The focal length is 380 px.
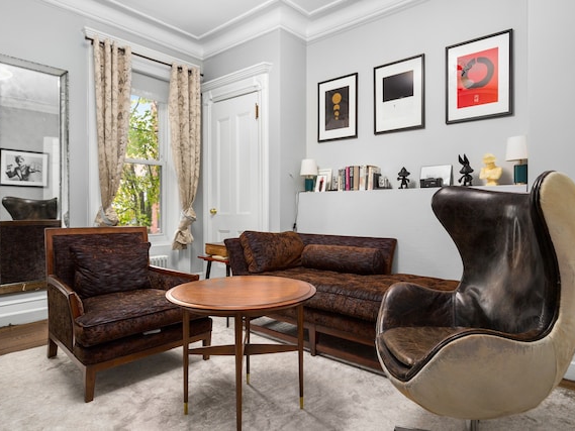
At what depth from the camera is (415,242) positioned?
3.14m

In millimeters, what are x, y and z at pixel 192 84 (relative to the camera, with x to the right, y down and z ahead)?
(-1134, -1569, 4580)

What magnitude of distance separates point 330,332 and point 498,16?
2.76 m

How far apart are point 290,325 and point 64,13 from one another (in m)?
3.58

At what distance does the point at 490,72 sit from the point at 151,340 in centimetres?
315

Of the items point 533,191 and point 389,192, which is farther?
point 389,192

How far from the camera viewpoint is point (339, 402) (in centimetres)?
203

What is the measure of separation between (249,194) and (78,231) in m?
1.89

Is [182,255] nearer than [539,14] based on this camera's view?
No

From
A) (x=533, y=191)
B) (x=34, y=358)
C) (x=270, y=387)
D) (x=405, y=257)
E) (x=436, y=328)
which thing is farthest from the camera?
(x=405, y=257)

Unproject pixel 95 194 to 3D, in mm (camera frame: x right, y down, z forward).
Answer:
(-1910, -211, 3827)

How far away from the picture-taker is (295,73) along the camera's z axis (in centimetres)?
414

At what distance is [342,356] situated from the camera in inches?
100

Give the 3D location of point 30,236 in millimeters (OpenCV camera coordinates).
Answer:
(-2289, 190, 3440)

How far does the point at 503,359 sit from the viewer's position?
1.29m

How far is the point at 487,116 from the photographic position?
301cm

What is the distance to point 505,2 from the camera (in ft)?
9.65

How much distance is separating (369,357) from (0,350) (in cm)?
260

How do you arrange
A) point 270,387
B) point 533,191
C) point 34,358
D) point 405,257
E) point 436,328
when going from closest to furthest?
1. point 533,191
2. point 436,328
3. point 270,387
4. point 34,358
5. point 405,257

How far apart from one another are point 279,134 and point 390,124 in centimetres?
113

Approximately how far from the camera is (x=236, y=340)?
1.74m

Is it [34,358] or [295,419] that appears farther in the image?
[34,358]

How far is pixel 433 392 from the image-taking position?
1.35 m
